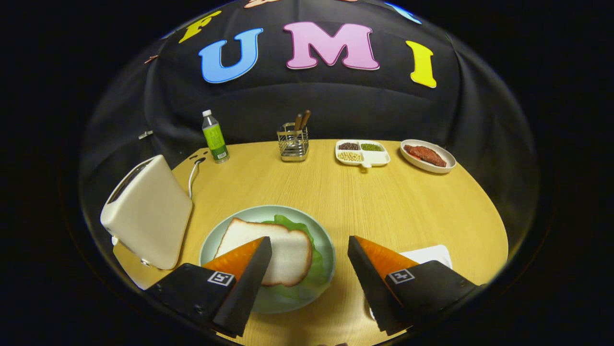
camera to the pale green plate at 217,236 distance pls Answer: 20.4 centimeters
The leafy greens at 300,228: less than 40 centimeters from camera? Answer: yes
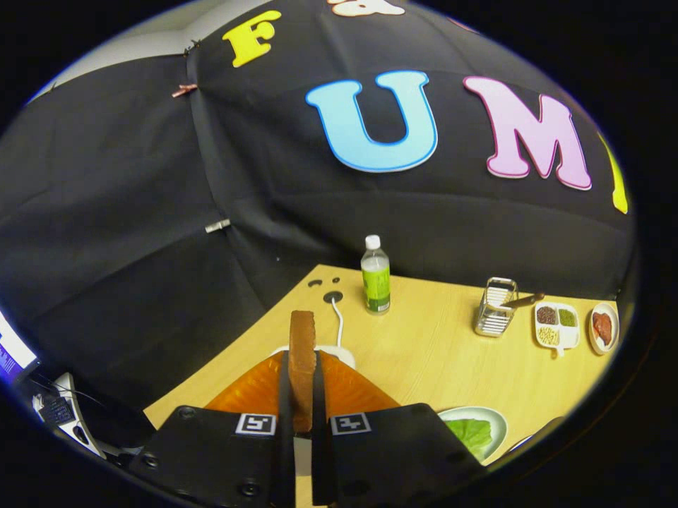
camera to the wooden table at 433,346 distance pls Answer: 40.5 centimeters
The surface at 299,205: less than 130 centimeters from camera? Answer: yes
